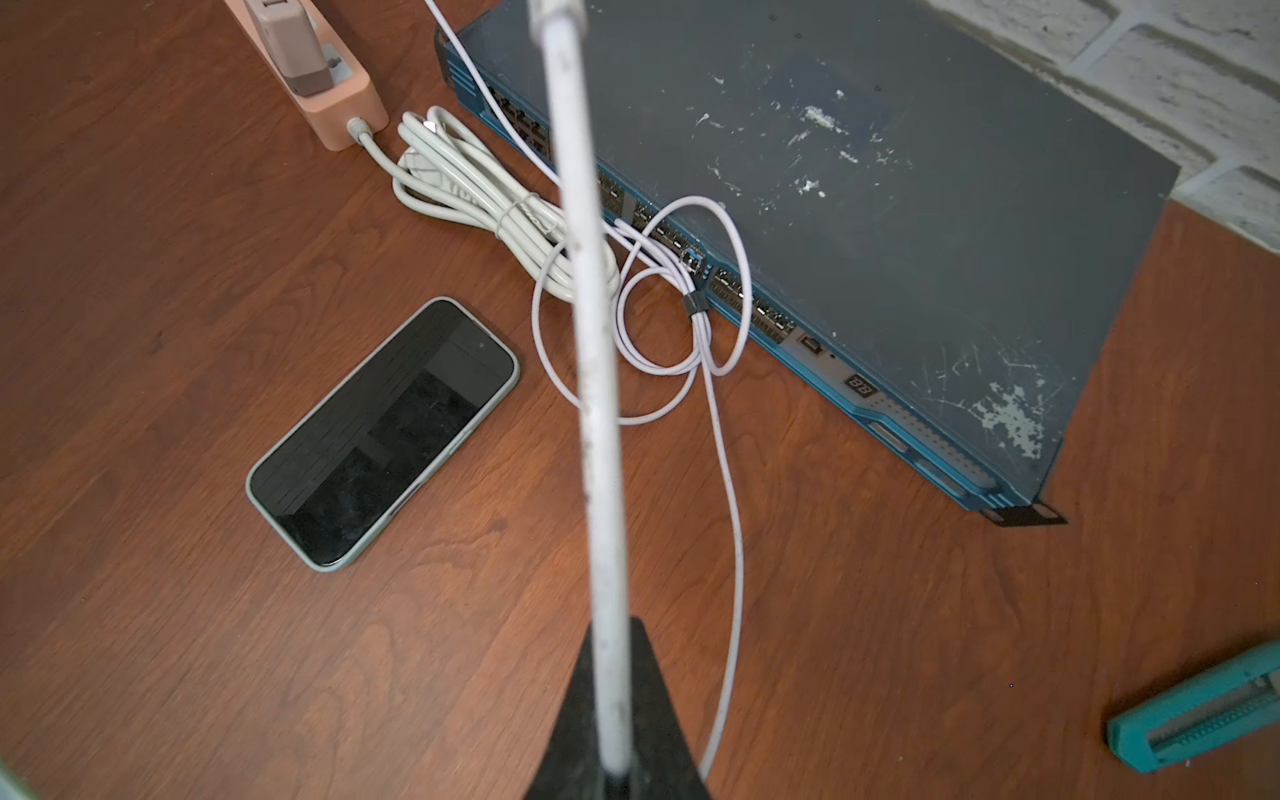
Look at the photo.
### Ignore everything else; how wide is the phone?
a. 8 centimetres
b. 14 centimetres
a.

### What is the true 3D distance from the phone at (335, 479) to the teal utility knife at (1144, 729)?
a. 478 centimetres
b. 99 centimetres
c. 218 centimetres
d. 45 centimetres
d.

